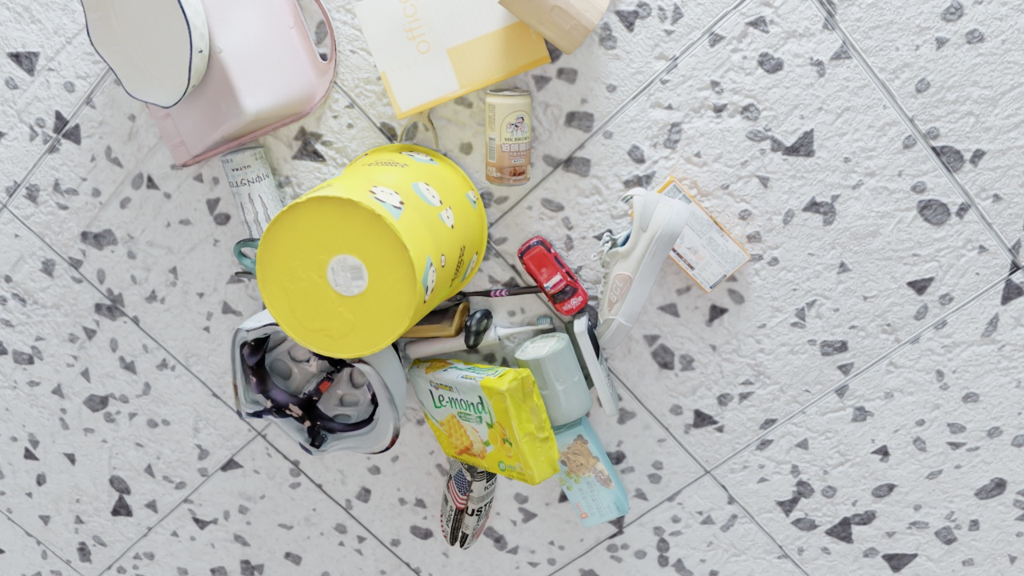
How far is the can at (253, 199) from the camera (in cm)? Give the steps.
Opposite edges: (224, 153), (258, 239)
Real size across the view ≈ 12.6 cm
Apparent size = √((258 - 224)² + (239 - 153)²) = 92 px
Focal length ≈ 730 px
Distance from the camera = focal length × real size / apparent size = 730 × 12.6 / 92 = 100.0 cm
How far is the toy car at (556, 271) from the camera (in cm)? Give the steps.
Opposite edges: (526, 241), (579, 312)
Real size across the view ≈ 12.1 cm
Apparent size = √((579 - 526)² + (312 - 241)²) = 89 px
Distance from the camera = focal length × real size / apparent size = 730 × 12.1 / 89 = 99.2 cm
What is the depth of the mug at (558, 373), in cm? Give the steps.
Opposite edges: (537, 335), (572, 422)
Real size across the view ≈ 13.0 cm
Apparent size = √((572 - 537)² + (422 - 335)²) = 94 px
Distance from the camera = focal length × real size / apparent size = 730 × 13.0 / 94 = 101.0 cm
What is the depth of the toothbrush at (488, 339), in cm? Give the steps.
Opposite edges: (405, 352), (552, 322)
Real size across the view ≈ 21.6 cm
Apparent size = √((552 - 405)² + (352 - 322)²) = 150 px
Distance from the camera = focal length × real size / apparent size = 730 × 21.6 / 150 = 105.1 cm
